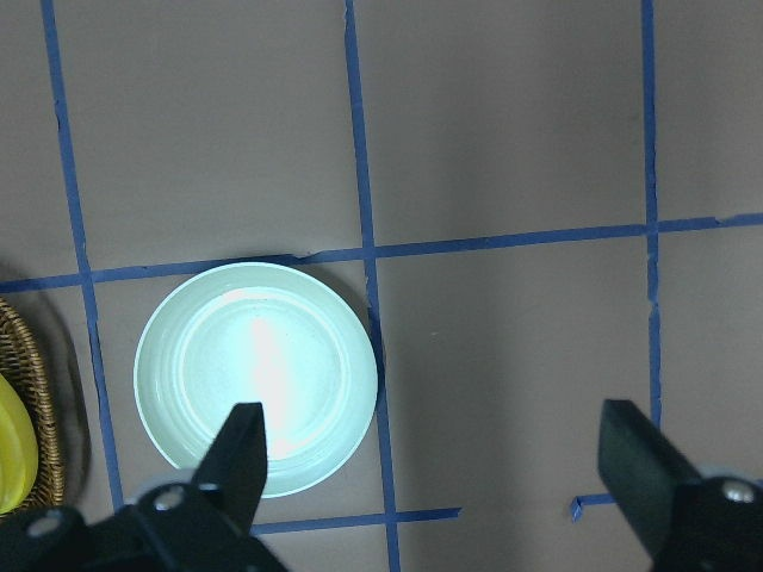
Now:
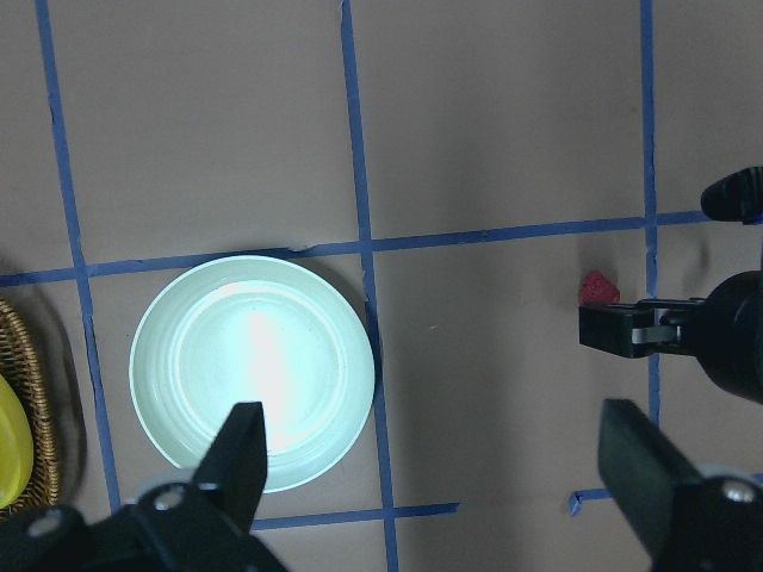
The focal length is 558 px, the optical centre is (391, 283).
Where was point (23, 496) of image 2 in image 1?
[27, 500]
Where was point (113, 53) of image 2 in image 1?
[119, 61]
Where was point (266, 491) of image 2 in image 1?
[268, 495]
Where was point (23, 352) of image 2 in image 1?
[28, 357]
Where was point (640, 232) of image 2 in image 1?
[641, 239]
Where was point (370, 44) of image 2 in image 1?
[373, 53]
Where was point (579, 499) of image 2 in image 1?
[581, 505]
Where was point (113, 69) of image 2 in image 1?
[119, 77]
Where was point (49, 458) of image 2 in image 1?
[54, 462]
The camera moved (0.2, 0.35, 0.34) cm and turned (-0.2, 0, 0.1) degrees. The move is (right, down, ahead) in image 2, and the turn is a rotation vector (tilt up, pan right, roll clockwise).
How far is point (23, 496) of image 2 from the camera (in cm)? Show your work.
In image 1: (27, 500)
Lens distortion: small
Corrected for the turn = (27, 500) rotated by (0.2, 0, -0.1) degrees = (28, 498)
Shift in x = 28 - 23 = 5 px, too small to triangulate
Depth ~ 46.5 cm
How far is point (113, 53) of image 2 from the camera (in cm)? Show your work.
In image 1: (119, 61)
Lens distortion: small
Corrected for the turn = (119, 61) rotated by (0.2, 0, -0.1) degrees = (118, 59)
Shift in y = 59 - 53 = 6 px, too small to triangulate
Depth ~ 44.2 cm
